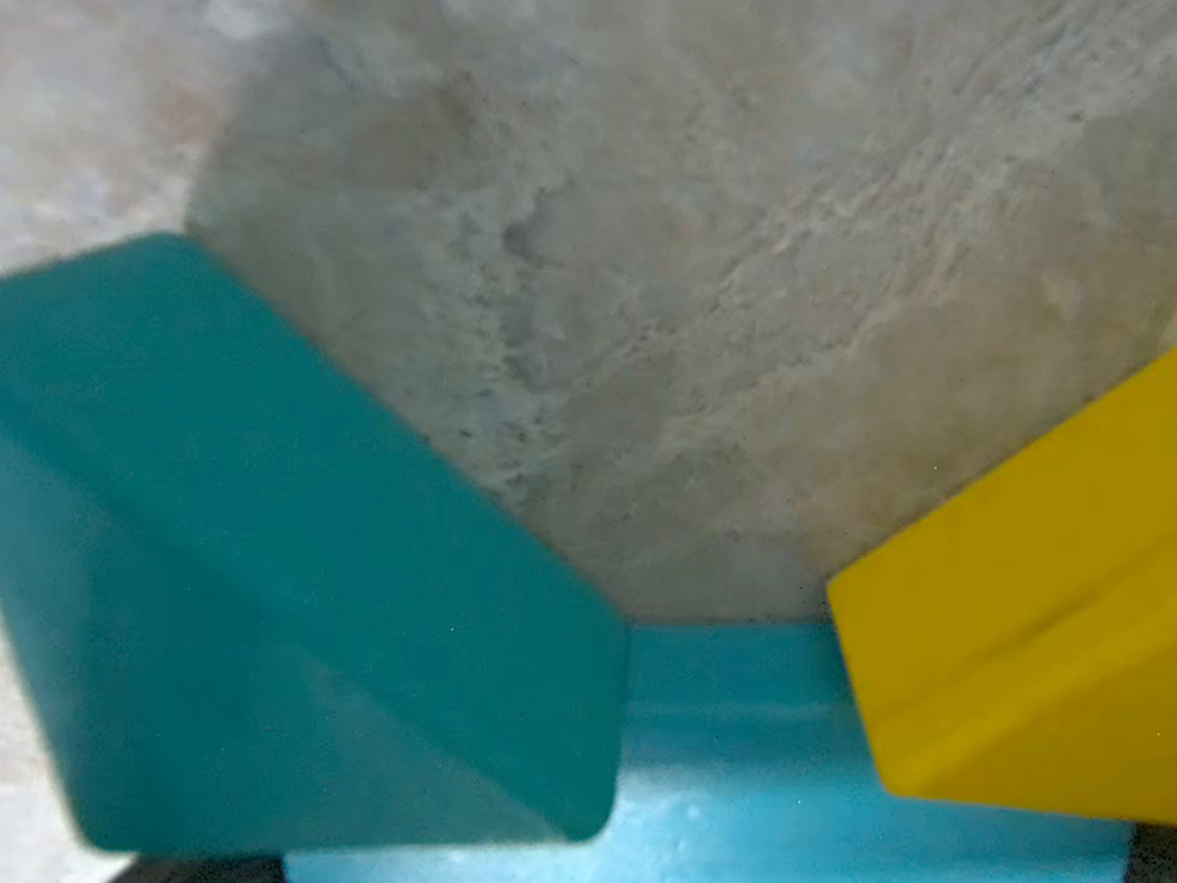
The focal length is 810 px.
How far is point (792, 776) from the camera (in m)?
0.080
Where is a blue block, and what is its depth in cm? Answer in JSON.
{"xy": [755, 839], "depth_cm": 8.3}
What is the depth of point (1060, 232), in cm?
8.0
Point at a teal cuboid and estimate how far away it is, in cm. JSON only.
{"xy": [317, 660], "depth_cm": 6.1}
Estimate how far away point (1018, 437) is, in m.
0.087
